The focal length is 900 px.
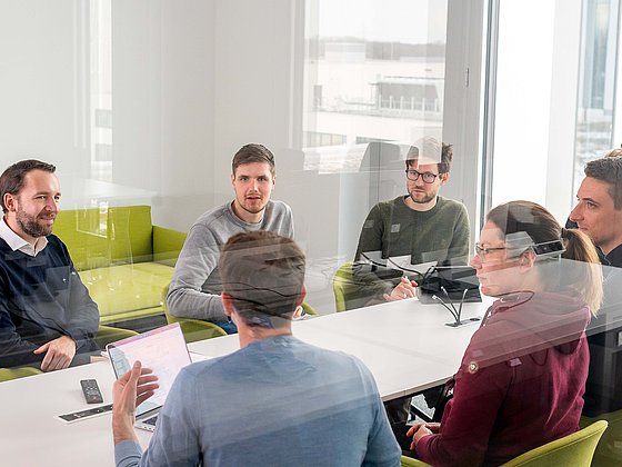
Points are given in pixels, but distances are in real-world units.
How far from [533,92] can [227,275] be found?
1.20 meters

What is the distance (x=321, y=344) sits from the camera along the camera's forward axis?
180 cm

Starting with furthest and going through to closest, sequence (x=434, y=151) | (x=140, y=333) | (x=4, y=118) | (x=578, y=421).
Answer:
(x=578, y=421), (x=434, y=151), (x=140, y=333), (x=4, y=118)

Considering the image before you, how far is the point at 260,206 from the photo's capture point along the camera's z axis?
1.63m

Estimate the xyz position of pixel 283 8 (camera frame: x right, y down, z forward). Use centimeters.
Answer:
(-5, -42, 167)

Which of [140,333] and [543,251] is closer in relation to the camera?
[140,333]

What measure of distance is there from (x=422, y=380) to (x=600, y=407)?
87 centimetres

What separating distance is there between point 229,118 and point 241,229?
8.6 inches

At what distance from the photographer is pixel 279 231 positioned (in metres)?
1.68

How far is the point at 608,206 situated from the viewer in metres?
2.70

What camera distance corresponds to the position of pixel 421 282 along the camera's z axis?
2155mm

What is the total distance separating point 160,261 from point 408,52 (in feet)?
2.56

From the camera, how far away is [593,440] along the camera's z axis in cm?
207

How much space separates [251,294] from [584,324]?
1293mm

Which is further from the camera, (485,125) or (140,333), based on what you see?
(485,125)

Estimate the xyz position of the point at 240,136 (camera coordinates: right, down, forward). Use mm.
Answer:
(-121, -167, 1547)

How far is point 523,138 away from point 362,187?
74 centimetres

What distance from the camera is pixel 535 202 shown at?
2457 millimetres

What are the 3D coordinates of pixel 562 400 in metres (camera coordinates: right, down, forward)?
(0.67, 0.45, 2.44)

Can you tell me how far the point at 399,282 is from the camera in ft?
6.85

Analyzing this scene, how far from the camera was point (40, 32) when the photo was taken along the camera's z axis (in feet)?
4.18

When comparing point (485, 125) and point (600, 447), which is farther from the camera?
point (600, 447)

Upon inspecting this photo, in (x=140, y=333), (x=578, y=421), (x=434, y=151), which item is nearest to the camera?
(x=140, y=333)
